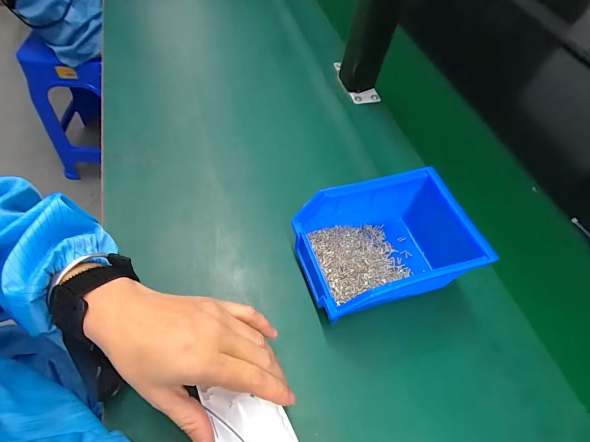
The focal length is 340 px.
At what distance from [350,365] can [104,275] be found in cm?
22.1

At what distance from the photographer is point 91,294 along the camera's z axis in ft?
0.72

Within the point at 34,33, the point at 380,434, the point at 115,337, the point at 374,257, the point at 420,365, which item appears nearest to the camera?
the point at 115,337

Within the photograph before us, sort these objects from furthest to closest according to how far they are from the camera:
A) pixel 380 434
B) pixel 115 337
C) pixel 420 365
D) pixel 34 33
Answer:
pixel 34 33
pixel 420 365
pixel 380 434
pixel 115 337

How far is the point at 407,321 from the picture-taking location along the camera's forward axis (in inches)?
12.93

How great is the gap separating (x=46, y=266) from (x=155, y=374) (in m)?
0.11

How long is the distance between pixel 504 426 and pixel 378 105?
1.353 feet

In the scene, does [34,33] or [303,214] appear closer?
[303,214]

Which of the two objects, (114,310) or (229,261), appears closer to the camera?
(114,310)

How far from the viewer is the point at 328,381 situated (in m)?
0.29

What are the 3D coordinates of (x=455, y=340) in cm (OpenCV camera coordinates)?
(14.7, 11.2, 32.6)

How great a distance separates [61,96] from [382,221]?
1085mm

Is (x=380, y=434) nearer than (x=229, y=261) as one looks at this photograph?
Yes

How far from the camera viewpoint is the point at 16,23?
59.24 inches

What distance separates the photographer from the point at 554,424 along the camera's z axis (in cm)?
29.1

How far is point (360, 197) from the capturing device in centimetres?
33.6

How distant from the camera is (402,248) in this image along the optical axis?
37.1 cm

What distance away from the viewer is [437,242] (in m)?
0.36

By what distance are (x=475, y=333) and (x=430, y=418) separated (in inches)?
3.53

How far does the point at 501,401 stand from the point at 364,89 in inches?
16.52

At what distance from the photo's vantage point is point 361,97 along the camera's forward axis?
51.9 centimetres

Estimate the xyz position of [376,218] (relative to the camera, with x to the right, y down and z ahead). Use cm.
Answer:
(8.5, -0.1, 37.6)

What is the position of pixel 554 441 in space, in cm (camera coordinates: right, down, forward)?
(20.5, 17.6, 28.3)
